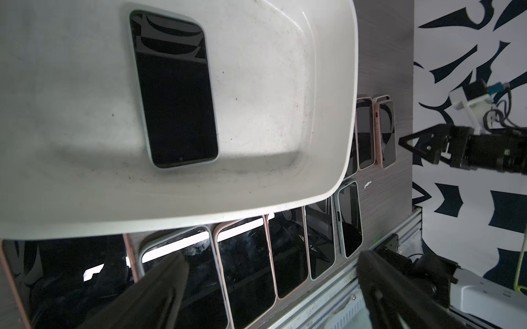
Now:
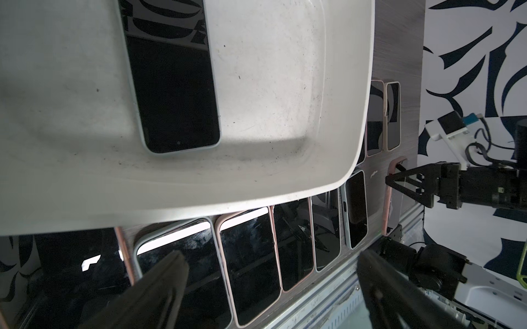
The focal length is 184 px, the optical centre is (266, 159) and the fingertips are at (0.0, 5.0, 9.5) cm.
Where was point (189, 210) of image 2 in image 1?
[190, 219]
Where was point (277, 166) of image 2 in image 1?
[271, 178]
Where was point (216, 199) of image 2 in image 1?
[214, 208]
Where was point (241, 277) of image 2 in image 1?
[237, 287]
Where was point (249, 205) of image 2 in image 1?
[245, 214]
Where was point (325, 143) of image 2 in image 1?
[317, 156]
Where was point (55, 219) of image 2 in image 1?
[72, 225]
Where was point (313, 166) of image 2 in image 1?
[305, 178]
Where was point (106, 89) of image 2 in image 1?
[119, 114]
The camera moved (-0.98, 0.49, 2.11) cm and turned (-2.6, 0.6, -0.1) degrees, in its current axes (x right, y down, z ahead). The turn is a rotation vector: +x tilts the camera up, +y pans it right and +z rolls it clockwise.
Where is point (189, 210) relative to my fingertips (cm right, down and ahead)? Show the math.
Match in image 1: (190, 219)
Lens distortion: small
With the camera's turn undone = (190, 219) rotated by (2.6, -0.6, 0.1) degrees = (189, 210)
Shift in x = 189 - 189 = 0 px, too small to triangulate
Depth ≈ 12.8 cm
Right of the camera ≈ -5.3 cm
Down from the camera ≈ 3.4 cm
From the fingertips = (right, down, depth) - fingertips = (-5.3, 3.4, 12.8) - (0.0, 5.0, 9.5) = (-5.3, -1.6, 3.3) cm
Between the fingers? no
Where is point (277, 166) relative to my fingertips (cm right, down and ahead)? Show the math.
Match in image 1: (271, 178)
Lens distortion: small
With the camera's turn undone = (271, 178) rotated by (2.6, -0.6, 0.1) degrees = (269, 170)
Shift in x = 269 - 277 = -8 px, too small to triangulate
Depth ≈ 25.2 cm
Right of the camera = (x - centre x) * depth / focal length = (277 - 266) * 25.2 / 184 = 1.5 cm
Down from the camera = (y - centre y) * depth / focal length = (166 - 159) * 25.2 / 184 = 1.0 cm
From the fingertips = (right, down, depth) - fingertips = (1.5, 1.0, 25.2) - (0.0, 5.0, 9.5) = (1.5, -4.0, 15.7) cm
Between the fingers? no
